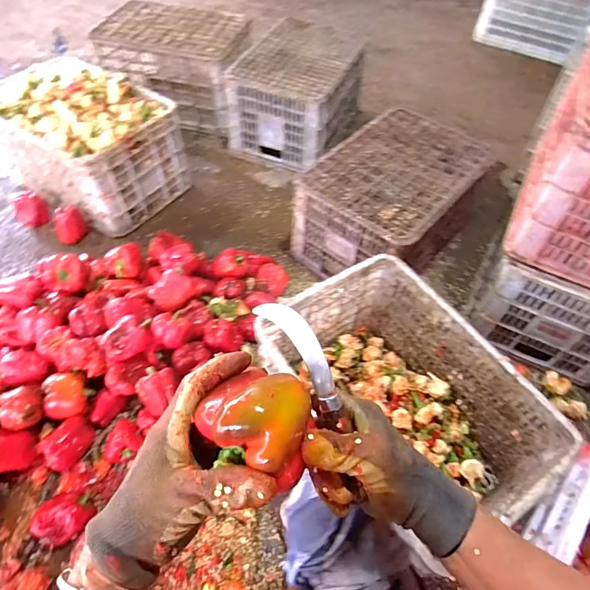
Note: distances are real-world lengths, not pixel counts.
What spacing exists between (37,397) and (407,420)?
76.5 cm

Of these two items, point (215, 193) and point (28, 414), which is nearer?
point (28, 414)

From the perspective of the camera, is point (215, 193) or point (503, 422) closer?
point (503, 422)

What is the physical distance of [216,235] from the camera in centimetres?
130.2

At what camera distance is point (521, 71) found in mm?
2021

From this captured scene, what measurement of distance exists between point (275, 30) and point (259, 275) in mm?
970

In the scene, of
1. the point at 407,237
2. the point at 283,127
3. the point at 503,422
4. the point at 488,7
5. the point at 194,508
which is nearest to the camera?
the point at 194,508

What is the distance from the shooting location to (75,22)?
6.611 feet

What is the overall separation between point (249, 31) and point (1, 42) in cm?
123.6

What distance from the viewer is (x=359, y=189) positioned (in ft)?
3.39

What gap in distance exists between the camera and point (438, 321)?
83.0 centimetres

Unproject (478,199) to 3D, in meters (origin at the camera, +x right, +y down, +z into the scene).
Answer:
(0.642, -0.325, 1.454)

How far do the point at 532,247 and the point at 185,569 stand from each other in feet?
3.00

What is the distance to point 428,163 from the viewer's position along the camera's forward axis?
3.685ft

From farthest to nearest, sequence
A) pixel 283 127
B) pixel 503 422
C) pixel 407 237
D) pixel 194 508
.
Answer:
pixel 283 127 > pixel 407 237 > pixel 503 422 > pixel 194 508

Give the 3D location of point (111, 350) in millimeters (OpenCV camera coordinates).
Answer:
(-381, 121, 864)

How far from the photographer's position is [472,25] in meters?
2.21

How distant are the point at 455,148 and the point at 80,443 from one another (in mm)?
1178

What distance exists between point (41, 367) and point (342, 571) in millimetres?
787

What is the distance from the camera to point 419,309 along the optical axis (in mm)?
873

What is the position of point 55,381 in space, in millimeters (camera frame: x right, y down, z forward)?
(-490, 183, 849)

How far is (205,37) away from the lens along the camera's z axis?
4.822 ft
